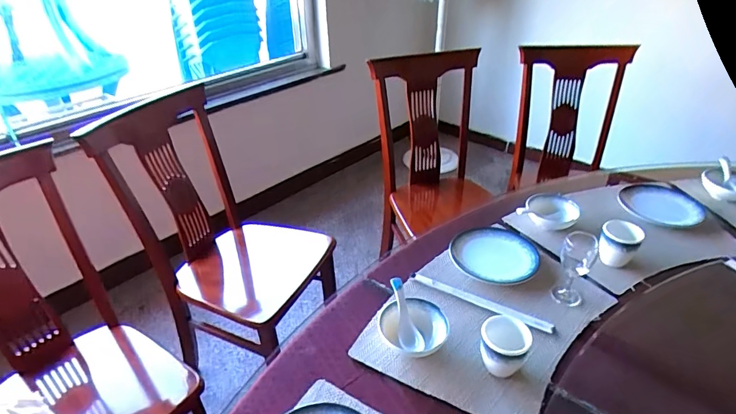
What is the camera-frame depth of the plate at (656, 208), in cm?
105.4
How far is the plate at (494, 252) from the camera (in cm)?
91.6
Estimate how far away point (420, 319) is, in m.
0.708
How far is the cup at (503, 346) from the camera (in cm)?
67.7
